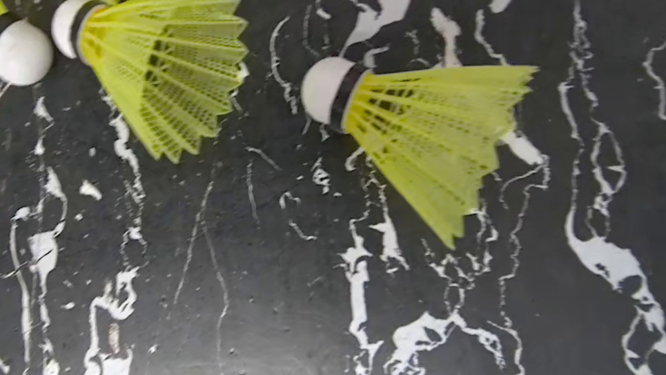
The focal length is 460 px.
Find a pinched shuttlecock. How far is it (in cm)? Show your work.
Position in the image: (429, 119)
Opposite edges: (307, 74), (497, 160)
Span in the image = sqrt((497 - 307)^2 + (160 - 74)^2) = 209 px
True span: about 7.8 cm
Depth = focal length * true span / span in the image = 460 * 7.8 / 209 = 17.2 cm
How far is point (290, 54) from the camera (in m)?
0.209
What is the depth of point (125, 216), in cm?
21.6
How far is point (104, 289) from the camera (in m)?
0.216
